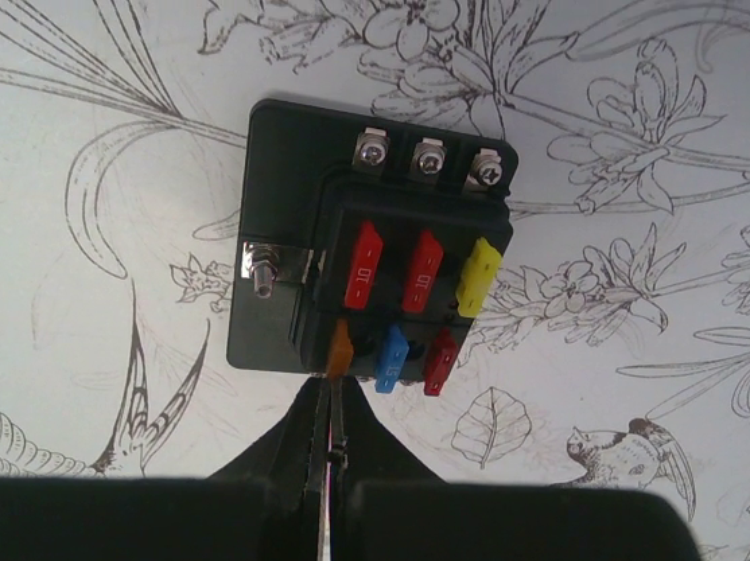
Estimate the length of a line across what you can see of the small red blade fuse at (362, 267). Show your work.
Actual span ≈ 2.2 cm
Opposite edges: (352, 309), (373, 226)
Span in pixels = √((373 - 352)² + (309 - 226)²) = 86 px
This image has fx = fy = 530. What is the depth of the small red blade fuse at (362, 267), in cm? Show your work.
Distance from the camera = focal length · actual span / span in pixels = 530 · 2.2 / 86 = 13.6 cm
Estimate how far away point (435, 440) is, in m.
0.216
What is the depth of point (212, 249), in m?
0.152
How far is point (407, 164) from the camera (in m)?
0.135
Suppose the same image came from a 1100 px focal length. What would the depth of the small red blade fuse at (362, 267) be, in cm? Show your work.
Distance from the camera = focal length · actual span / span in pixels = 1100 · 2.2 / 86 = 28.1 cm
